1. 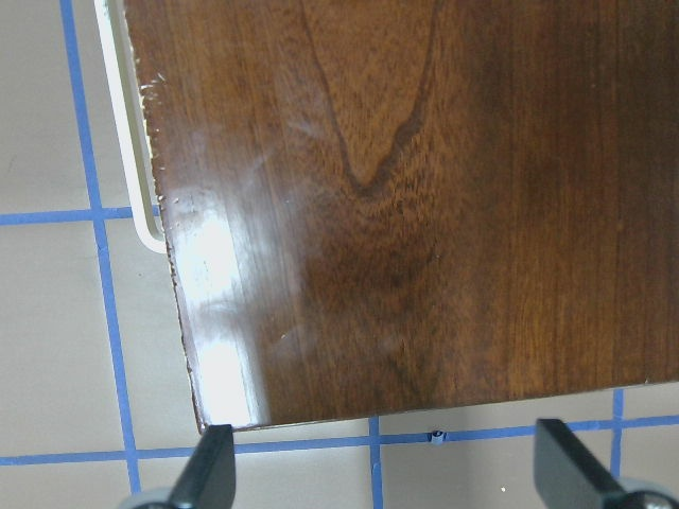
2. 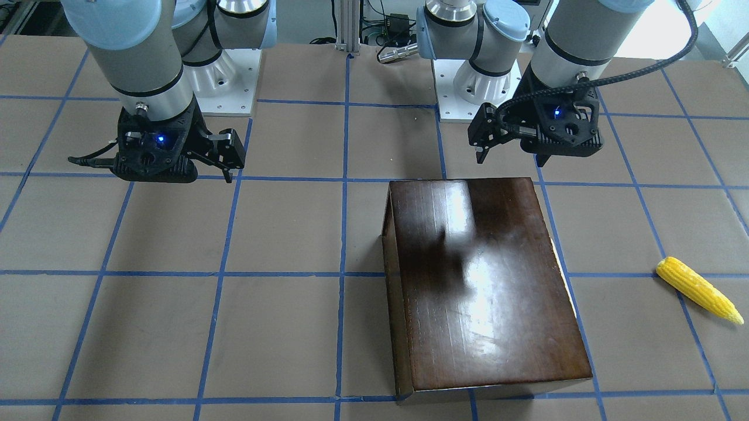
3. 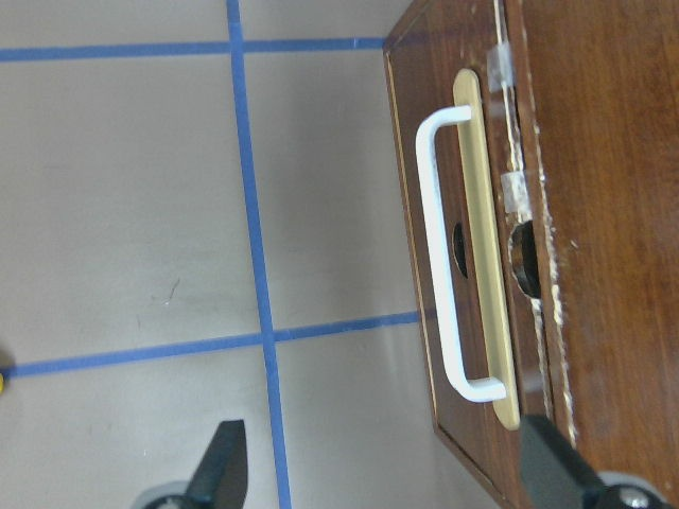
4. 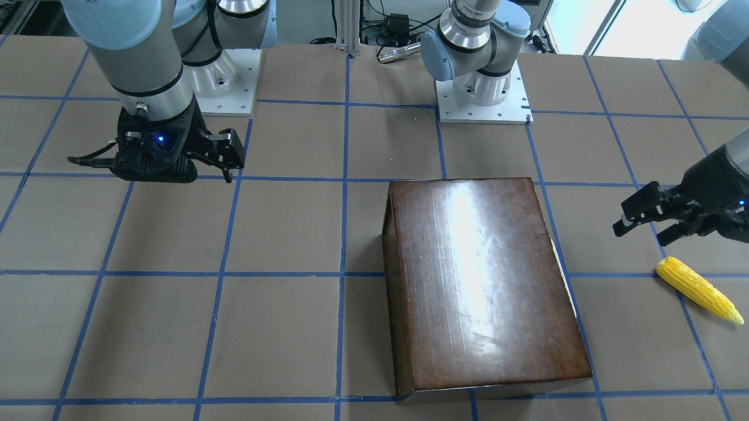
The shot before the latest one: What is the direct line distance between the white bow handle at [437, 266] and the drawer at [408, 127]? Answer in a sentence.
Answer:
They're about 15.4 centimetres apart.
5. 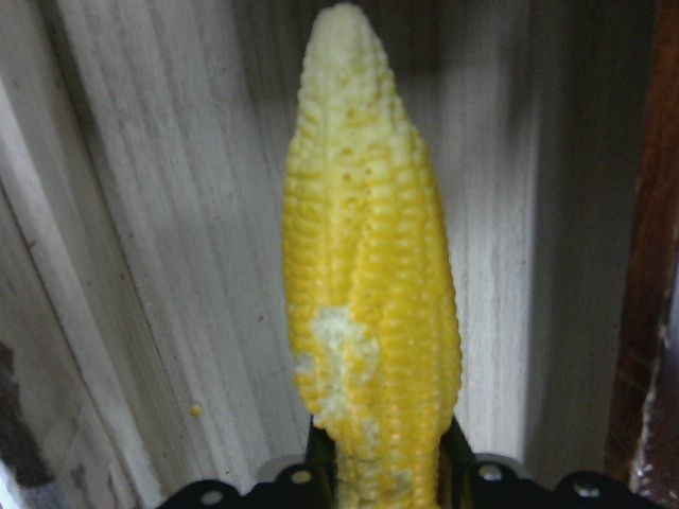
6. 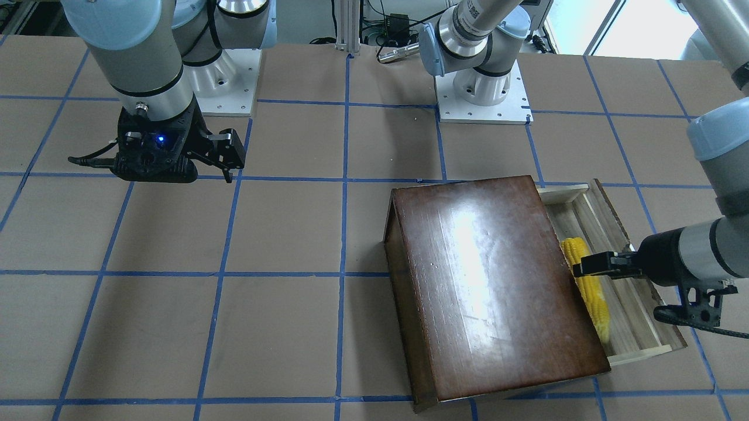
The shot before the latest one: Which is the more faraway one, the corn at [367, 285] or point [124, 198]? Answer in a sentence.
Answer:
Point [124, 198] is the farther one.
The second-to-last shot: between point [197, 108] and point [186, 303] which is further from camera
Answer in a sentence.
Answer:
Point [186, 303] is further.
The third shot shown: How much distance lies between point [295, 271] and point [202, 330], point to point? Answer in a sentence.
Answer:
I get 9.1 centimetres.
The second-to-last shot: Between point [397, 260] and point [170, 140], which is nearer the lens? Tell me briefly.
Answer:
Going with point [397, 260].
